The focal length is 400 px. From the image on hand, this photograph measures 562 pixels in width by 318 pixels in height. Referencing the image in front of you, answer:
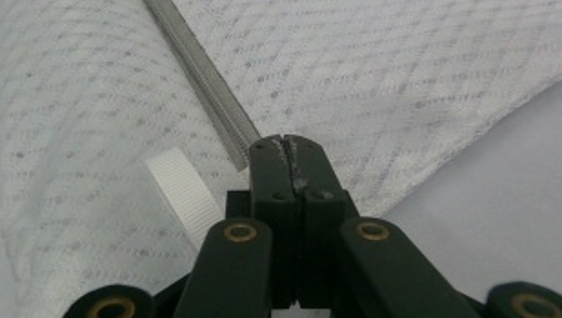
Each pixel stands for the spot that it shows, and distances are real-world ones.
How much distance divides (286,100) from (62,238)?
65 millimetres

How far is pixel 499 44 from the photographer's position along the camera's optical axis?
0.398 feet

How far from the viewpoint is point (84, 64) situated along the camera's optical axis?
0.114m

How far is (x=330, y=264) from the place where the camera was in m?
0.075

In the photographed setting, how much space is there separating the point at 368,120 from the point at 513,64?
52mm

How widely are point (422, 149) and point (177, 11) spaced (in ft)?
0.308

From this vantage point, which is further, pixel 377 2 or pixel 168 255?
pixel 377 2

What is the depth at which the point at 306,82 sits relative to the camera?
0.108 meters

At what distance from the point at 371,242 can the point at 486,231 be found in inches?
2.00

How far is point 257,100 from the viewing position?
10.7 centimetres

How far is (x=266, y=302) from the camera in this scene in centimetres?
5.6

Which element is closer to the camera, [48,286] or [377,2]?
[48,286]

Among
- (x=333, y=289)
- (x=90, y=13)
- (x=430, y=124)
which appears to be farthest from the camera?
(x=90, y=13)

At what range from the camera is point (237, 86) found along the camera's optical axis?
112 mm

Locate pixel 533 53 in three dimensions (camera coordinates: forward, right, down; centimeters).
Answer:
(11.9, 7.4, -3.1)

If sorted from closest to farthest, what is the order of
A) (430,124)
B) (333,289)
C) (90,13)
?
1. (333,289)
2. (430,124)
3. (90,13)

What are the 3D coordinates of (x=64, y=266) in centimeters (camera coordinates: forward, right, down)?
(8.7, -4.9, 2.4)

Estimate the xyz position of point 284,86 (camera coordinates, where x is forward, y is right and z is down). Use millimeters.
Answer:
(108, 1, -20)

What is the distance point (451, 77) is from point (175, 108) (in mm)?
73

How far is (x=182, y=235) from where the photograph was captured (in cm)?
9.0

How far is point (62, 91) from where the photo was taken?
0.361ft

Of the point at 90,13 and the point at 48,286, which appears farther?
the point at 90,13

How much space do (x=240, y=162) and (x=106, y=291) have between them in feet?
0.164
